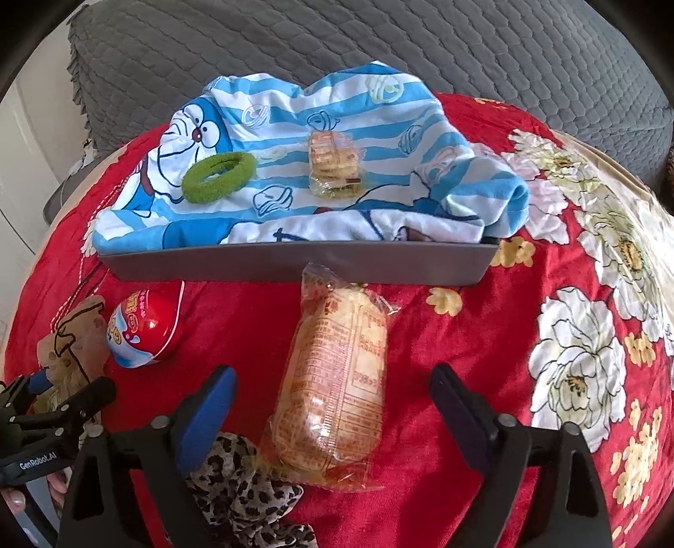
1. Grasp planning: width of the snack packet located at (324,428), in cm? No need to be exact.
roughly 4 cm
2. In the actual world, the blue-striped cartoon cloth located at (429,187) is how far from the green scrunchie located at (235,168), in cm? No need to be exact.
roughly 16 cm
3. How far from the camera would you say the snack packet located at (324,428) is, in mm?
roughly 81 mm
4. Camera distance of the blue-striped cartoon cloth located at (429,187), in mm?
roughly 151 mm
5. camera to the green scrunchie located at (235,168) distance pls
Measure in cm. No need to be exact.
roughly 20 cm
